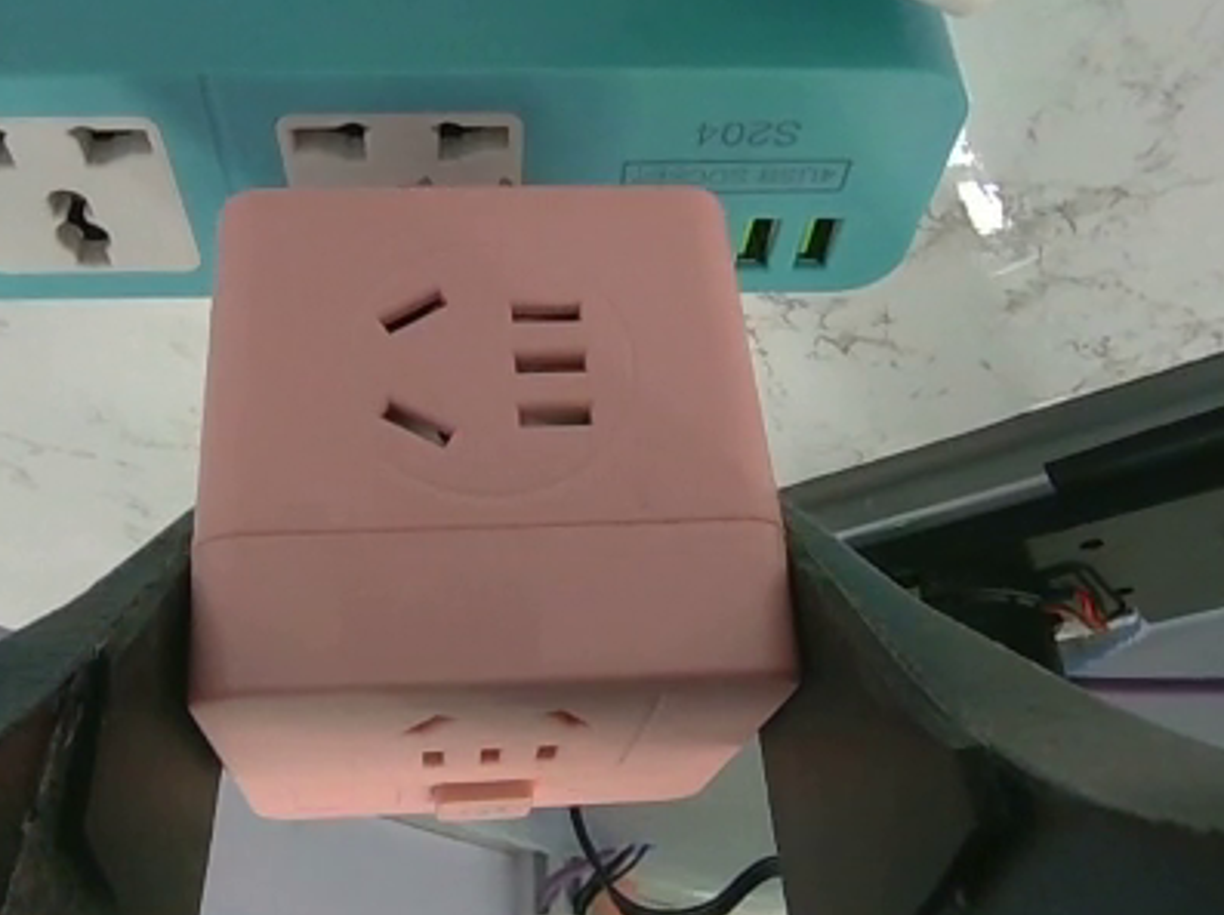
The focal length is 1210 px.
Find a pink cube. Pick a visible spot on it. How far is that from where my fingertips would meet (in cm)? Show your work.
Where the fingertips would meet: pixel (500, 519), depth: about 14.9 cm
Pink cube: pixel (491, 457), depth: about 12.0 cm
Forward = object depth - fingertip depth = 12.0 - 14.9 = -2.9 cm
Right of the fingertips: about -0.1 cm
Down from the fingertips: about -1.0 cm
Straight-line distance = sqrt(forward^2 + right^2 + down^2) = sqrt((-2.9)^2 + (-0.1)^2 + (-1.0)^2) = 3.1 cm
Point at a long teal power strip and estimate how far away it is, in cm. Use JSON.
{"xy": [4, 10], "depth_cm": 16.1}
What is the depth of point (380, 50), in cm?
15.8
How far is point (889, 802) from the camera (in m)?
0.084
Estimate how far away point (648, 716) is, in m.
0.119
